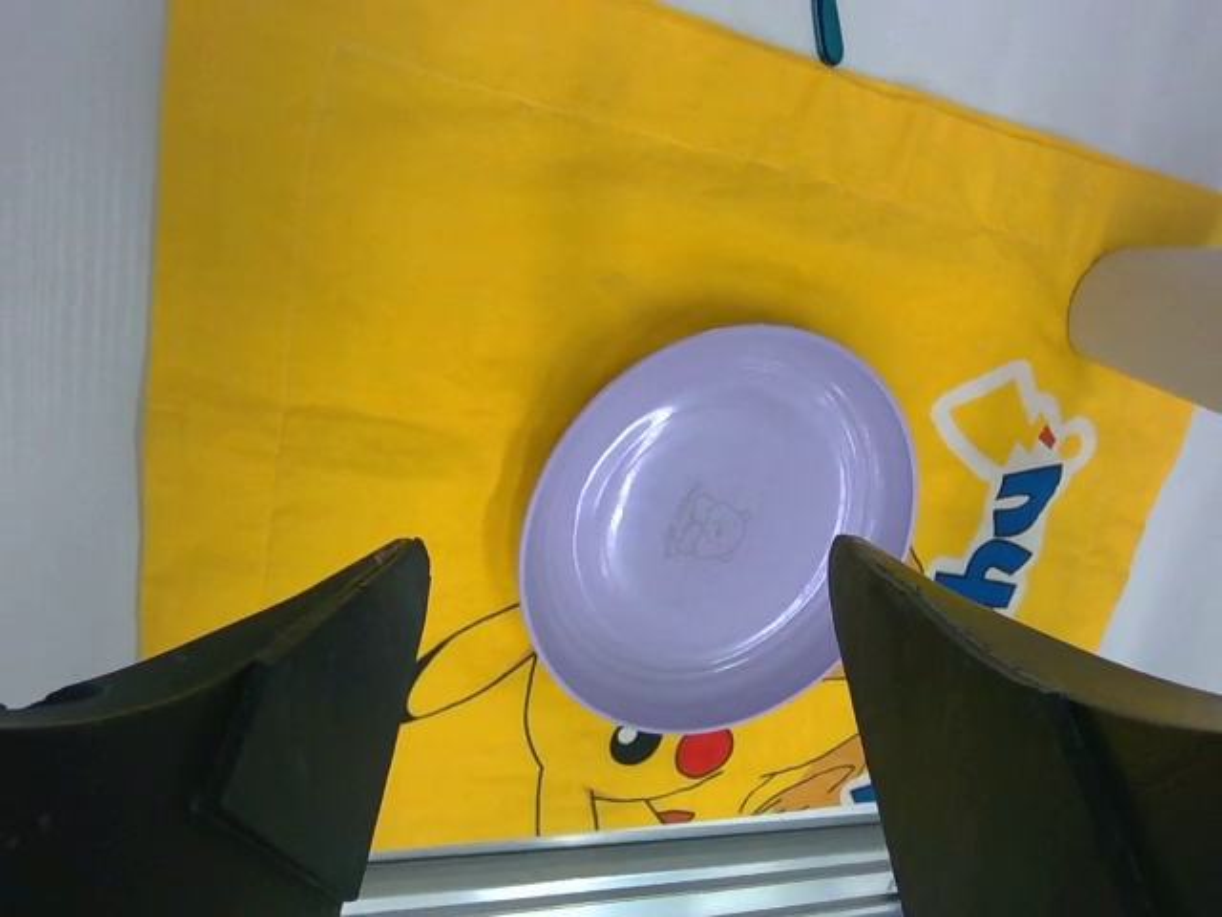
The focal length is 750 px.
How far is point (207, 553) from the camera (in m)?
0.286
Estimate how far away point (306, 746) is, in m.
0.094
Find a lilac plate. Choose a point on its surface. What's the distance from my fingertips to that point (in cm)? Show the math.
Where the fingertips would meet: pixel (625, 556), depth ≈ 14.9 cm
Lilac plate: pixel (697, 491), depth ≈ 34.9 cm
Ahead = object depth − fingertip depth = 34.9 − 14.9 = 20.0 cm
Right of the fingertips ≈ 3.5 cm
Down from the fingertips ≈ -0.4 cm
Total distance = √(ahead² + right² + down²) = √(20.0² + 3.5² + (-0.4)²) = 20.3 cm
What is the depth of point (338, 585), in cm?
11.5
